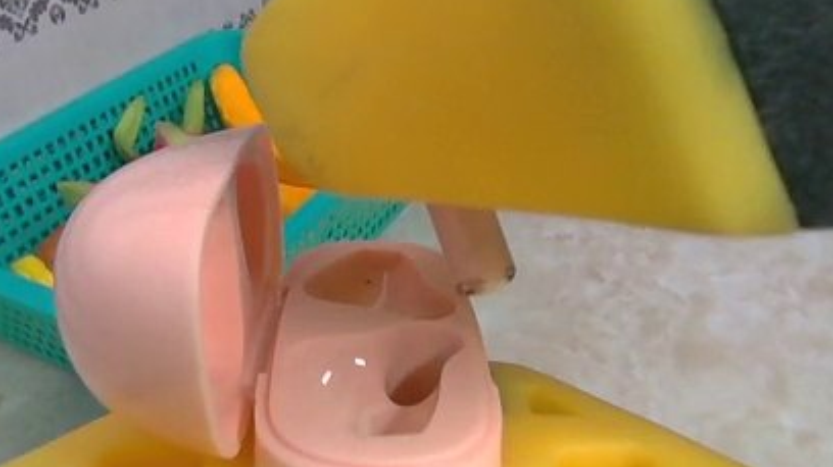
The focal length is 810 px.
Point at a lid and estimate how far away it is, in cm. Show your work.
Position in the image: (172, 245)
Edge pixels: (168, 147), (168, 439)
Size in pixels = 439 − 147 = 292 px
Actual size ≈ 2.5 cm
Distance from the camera = focal length × actual size / size in pixels = 810 × 2.5 / 292 = 6.9 cm
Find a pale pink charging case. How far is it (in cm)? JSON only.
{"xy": [354, 357], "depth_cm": 7.3}
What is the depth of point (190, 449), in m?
0.071
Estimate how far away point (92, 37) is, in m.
0.626
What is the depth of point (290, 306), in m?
0.079
